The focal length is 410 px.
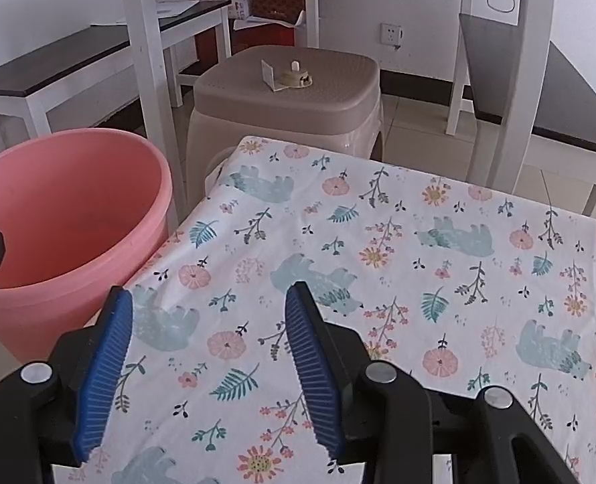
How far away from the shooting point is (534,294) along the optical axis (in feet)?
0.898

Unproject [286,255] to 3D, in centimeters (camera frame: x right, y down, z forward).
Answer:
(-0.8, 1.0, 30.2)

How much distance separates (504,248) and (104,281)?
30.0 cm

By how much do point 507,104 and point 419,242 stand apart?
1.077ft

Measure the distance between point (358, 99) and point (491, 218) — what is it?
297 mm

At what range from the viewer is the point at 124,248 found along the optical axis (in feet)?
0.809

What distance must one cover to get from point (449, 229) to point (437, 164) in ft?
3.520

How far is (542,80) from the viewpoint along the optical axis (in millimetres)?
439

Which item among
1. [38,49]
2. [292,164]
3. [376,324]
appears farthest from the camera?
[38,49]

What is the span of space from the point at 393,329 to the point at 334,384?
184 mm

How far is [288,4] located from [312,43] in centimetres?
18.0

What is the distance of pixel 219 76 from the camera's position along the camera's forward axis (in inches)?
23.83

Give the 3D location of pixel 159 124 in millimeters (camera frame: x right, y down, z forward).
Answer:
(-245, -209, 684)

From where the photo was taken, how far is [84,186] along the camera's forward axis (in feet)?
1.282

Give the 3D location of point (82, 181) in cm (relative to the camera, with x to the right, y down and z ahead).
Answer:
(-22.4, -6.0, 38.7)

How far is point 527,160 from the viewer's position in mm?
564

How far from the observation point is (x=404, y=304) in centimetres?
27.1

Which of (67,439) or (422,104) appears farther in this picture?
(422,104)

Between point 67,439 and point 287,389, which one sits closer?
point 67,439

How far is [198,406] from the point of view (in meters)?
0.211

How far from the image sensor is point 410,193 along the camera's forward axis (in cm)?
34.8

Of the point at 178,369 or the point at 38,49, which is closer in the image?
the point at 178,369

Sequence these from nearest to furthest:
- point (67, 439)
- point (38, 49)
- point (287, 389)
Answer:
1. point (67, 439)
2. point (287, 389)
3. point (38, 49)
